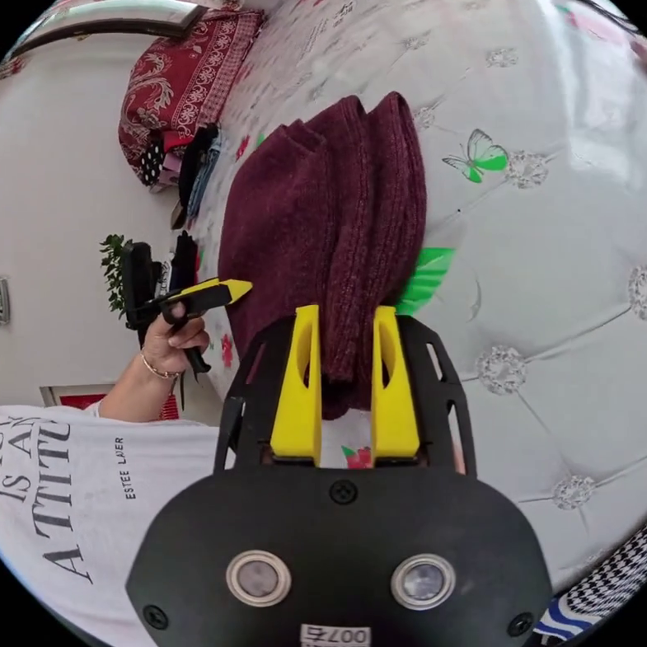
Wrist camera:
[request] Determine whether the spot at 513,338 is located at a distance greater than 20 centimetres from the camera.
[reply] no
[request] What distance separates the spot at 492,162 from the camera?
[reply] Roughly 11.5 centimetres from the viewpoint.
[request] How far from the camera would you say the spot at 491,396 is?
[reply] It's roughly 13.0 centimetres from the lens.
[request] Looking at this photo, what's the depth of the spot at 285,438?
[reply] Maybe 6.4 centimetres.
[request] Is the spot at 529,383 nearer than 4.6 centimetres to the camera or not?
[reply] no
